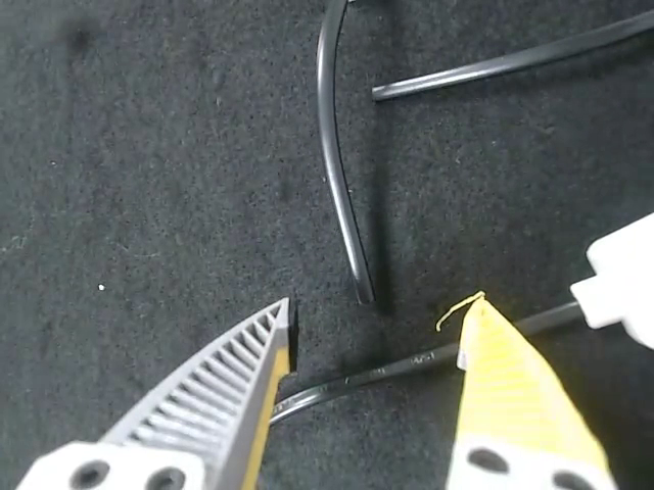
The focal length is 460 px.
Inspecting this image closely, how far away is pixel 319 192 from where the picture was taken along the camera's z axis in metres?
0.153

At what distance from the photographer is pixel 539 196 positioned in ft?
0.429

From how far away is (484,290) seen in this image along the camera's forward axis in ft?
0.435

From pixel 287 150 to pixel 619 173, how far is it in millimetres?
100

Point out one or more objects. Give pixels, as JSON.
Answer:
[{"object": "black cord", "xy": [347, 381]}]

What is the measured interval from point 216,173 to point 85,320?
7.9 centimetres

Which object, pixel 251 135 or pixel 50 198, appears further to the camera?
pixel 50 198

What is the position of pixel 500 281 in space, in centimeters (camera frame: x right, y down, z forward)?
(4.9, 1.0, 13.2)

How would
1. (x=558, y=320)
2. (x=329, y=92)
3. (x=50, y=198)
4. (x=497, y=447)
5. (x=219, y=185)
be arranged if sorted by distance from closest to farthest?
(x=497, y=447), (x=558, y=320), (x=329, y=92), (x=219, y=185), (x=50, y=198)

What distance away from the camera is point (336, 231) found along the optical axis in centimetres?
15.0

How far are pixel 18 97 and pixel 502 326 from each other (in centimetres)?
22.1

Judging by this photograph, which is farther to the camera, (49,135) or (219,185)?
(49,135)

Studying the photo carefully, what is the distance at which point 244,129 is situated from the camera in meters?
0.166

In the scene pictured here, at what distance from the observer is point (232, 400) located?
3.58 inches

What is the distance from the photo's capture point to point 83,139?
0.628 feet

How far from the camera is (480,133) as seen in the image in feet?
0.453

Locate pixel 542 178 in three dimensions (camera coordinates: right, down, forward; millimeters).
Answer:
(61, -19, 131)

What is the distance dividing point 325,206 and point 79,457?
10.0 cm
